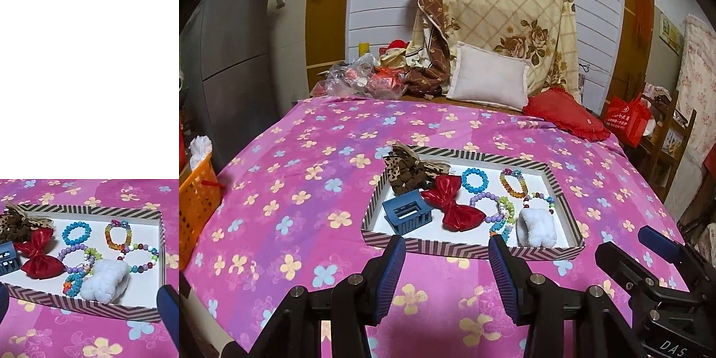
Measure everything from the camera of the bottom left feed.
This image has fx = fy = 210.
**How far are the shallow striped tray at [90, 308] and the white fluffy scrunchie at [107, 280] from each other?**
4.5 cm

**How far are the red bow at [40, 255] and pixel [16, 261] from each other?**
4.3 cm

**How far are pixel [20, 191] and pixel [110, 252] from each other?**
42.0 cm

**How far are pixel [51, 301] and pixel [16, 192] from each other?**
47.0 cm

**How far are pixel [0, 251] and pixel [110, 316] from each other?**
22.7 cm

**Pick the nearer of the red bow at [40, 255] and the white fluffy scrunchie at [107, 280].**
the white fluffy scrunchie

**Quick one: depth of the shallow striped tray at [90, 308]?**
26.8 cm

